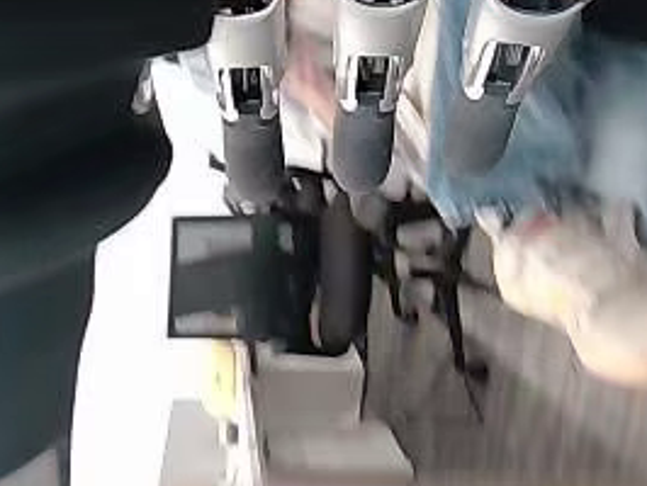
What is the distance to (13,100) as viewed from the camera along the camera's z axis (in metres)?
0.060

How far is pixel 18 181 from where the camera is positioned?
0.210 feet

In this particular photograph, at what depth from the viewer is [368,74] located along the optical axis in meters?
0.171

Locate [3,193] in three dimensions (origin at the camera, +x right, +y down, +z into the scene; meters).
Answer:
(-0.027, -0.004, 0.063)

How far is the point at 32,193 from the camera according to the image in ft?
0.213

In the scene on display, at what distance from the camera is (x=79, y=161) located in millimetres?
69

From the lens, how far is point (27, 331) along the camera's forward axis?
7.5 cm

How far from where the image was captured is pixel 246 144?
17.6cm

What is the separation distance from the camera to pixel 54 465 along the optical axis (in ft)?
0.288

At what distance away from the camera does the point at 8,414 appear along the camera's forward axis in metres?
0.078
